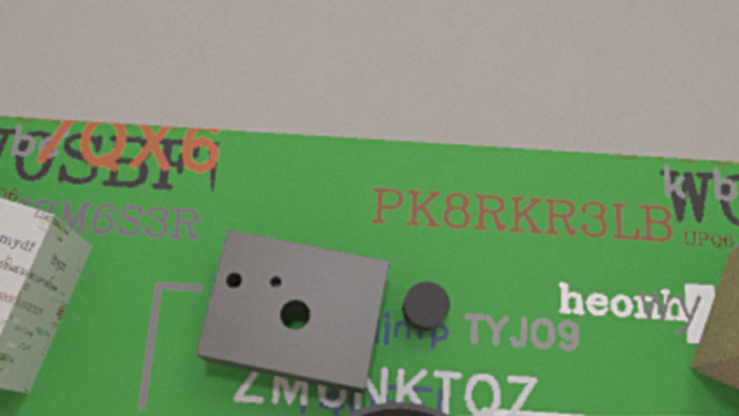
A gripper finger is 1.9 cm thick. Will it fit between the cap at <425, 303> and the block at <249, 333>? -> no
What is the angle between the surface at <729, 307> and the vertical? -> 0 deg
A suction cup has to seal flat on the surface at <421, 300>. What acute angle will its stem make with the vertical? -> 0 deg
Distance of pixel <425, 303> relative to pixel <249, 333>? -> 8.5 cm
